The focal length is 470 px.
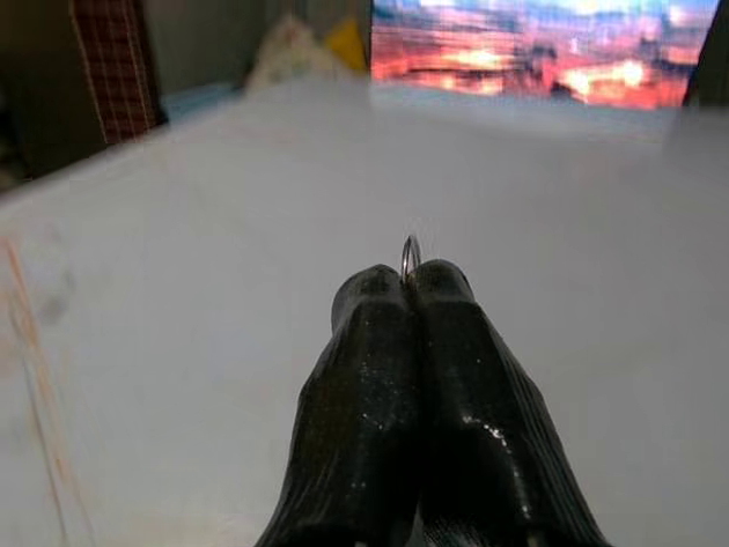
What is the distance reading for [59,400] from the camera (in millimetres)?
150

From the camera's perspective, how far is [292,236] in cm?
25.6

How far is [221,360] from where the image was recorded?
0.550 ft

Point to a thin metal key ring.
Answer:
(411,256)

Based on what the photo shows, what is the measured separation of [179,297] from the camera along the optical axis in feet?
0.662

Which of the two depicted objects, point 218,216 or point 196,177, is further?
point 196,177

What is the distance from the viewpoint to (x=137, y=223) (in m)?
0.266

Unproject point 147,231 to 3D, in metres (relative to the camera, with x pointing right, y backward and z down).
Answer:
(-0.120, -0.257, -0.023)

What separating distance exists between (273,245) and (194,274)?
0.146 feet

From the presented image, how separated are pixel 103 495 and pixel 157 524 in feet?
0.062

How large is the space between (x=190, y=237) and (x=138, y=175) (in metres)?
0.122

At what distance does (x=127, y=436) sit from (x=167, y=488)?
24 millimetres

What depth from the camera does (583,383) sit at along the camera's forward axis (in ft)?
0.535

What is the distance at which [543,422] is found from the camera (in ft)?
0.201

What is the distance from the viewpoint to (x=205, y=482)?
125 millimetres

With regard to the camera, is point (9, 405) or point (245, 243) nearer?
point (9, 405)

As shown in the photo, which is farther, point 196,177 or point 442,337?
point 196,177

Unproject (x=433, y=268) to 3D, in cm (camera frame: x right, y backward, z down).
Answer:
(1.4, -9.4, -0.1)
